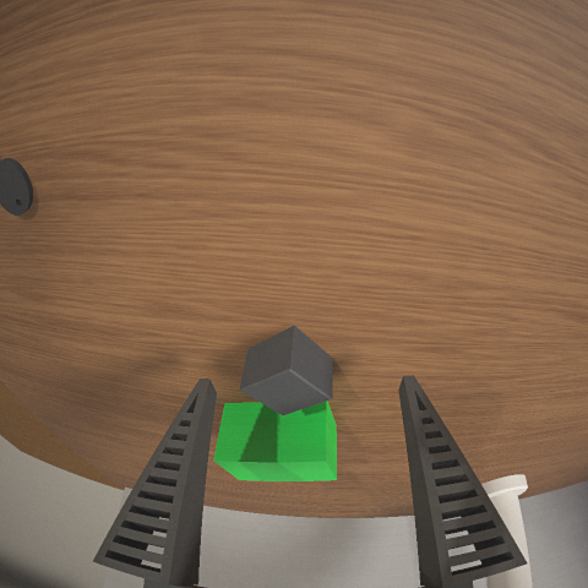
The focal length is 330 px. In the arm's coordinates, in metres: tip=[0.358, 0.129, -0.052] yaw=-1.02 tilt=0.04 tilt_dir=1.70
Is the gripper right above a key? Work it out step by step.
Key: at (7, 179)
Spot straight below the gripper: (308, 344)
Gap right in the picture ~ -0.123 m
Gap up in the picture ~ 0.099 m
Picture right, in the arm's axes = (cos(yaw), sin(yaw)) = (cos(-1.02), sin(-1.02)) = (0.523, -0.852)
Picture up, in the arm's axes = (-sin(yaw), cos(yaw)) = (0.852, 0.523)
Move = gap right * picture right + gap up * picture up = -0.123 * (0.523, -0.852) + 0.099 * (0.852, 0.523) = (0.020, 0.157) m
Target = tip + move = (0.358, 0.129) + (0.020, 0.157) = (0.378, 0.286) m
Length of the move = sqrt(0.020**2 + 0.157**2) = 0.158 m
Lined up (within 0.02 m)? 0.158 >= 0.02, so no
